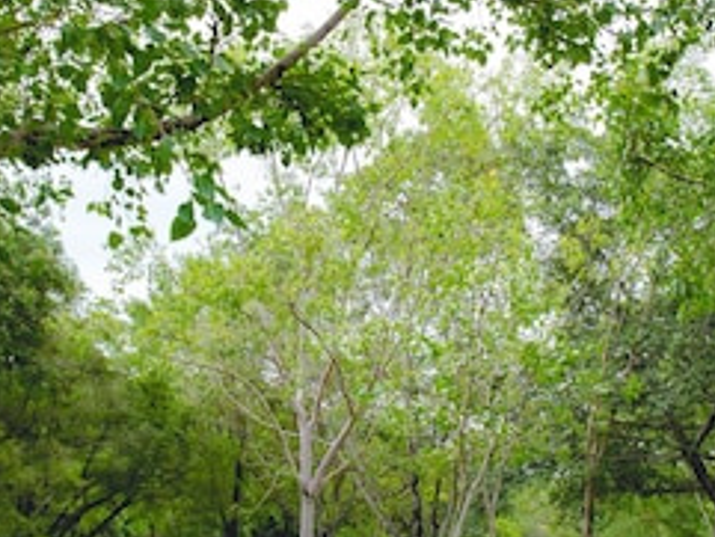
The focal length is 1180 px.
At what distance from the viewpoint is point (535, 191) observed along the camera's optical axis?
38506 millimetres

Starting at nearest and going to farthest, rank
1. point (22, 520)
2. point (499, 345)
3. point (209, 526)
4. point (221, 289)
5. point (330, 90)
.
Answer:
1. point (330, 90)
2. point (499, 345)
3. point (221, 289)
4. point (22, 520)
5. point (209, 526)

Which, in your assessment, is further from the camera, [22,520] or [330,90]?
[22,520]

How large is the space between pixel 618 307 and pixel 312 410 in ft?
33.6

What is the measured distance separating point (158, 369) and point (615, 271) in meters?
14.7

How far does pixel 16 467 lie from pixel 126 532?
15.8 meters

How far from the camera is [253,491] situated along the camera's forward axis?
47.5m

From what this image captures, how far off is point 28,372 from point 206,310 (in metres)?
6.76

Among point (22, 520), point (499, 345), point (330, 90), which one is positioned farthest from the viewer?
point (22, 520)

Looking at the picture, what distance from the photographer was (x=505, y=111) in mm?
29453

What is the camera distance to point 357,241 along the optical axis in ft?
97.0

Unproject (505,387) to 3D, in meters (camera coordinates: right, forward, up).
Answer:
(2.51, 19.87, -2.02)

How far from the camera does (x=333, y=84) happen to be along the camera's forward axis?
310 inches

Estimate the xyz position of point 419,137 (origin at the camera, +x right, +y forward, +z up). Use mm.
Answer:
(1552, 29820, 3224)

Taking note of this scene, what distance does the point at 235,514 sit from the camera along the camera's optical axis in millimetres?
44561

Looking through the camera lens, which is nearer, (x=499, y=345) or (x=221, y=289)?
(x=499, y=345)

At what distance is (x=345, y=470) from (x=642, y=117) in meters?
31.2

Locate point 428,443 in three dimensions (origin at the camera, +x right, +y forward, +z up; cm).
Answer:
(197, 3234, -486)

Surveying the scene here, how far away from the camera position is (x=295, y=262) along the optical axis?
99.6 feet

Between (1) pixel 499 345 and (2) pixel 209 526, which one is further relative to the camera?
(2) pixel 209 526

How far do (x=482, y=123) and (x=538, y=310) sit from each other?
386 inches

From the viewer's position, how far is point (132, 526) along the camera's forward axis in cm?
4731

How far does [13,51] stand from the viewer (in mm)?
6791
